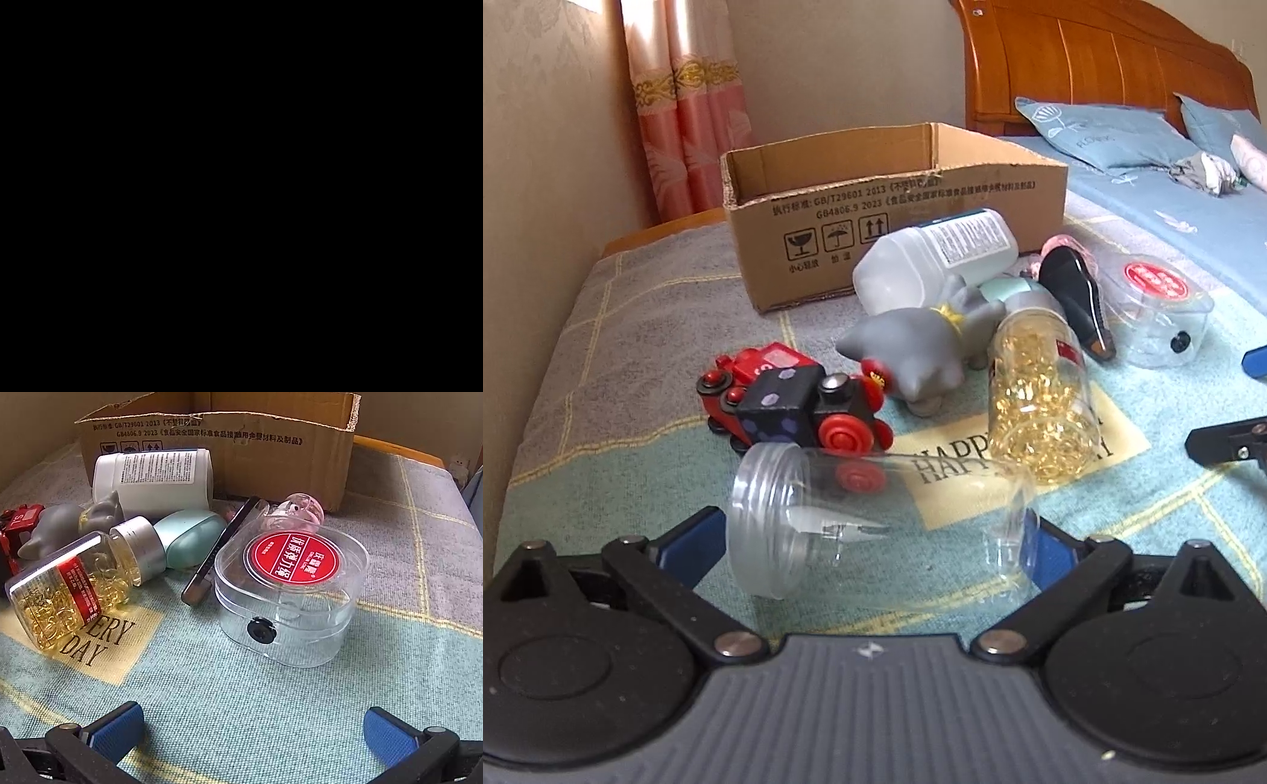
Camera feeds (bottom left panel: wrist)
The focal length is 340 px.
Measure pixel (165, 745) to pixel (427, 773), straight line.
(a) 211mm
(b) 400mm
(c) 111mm
(d) 58mm
(c)
Measure pixel (405, 629) to pixel (251, 612), straight line.
(a) 97mm
(b) 23mm
(c) 47mm
(d) 202mm
(a)
Measure pixel (165, 475) to pixel (139, 495), straight line.
23mm
Depth reading at pixel (165, 475)?
(a) 156mm
(b) 222mm
(c) 77mm
(d) 110mm
(b)
Check: pixel (165, 745) nearer than 60mm to camera?
(a) No
(b) Yes
(a)
How much distance separates the camera from pixel (405, 629)?
(a) 186mm
(b) 86mm
(c) 875mm
(d) 404mm
(a)
Given 100mm, is pixel (427, 773) nearer the camera than that?
(a) Yes
(b) No
(a)
